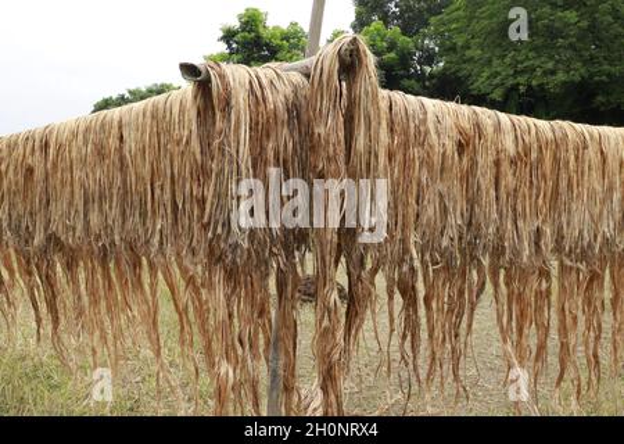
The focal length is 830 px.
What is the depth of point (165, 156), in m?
3.372
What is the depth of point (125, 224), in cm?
349.8
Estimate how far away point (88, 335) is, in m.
3.829
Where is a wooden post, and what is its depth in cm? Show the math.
Pixel: (275, 366)
Edges: (273, 415), (278, 271)
Size in pixels = sqrt((278 - 273)^2 + (415 - 271)^2) = 144 px
Real size ≈ 66.8 cm
Distance = focal length * real size / size in pixels = 830 * 66.8 / 144 = 385.0 cm
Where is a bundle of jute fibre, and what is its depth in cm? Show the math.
Pixel: (340, 164)
Edges: (334, 414), (348, 36)
Size in pixels = sqrt((348 - 334)^2 + (414 - 36)^2) = 378 px
Real size ≈ 148.6 cm
Distance = focal length * real size / size in pixels = 830 * 148.6 / 378 = 326.3 cm
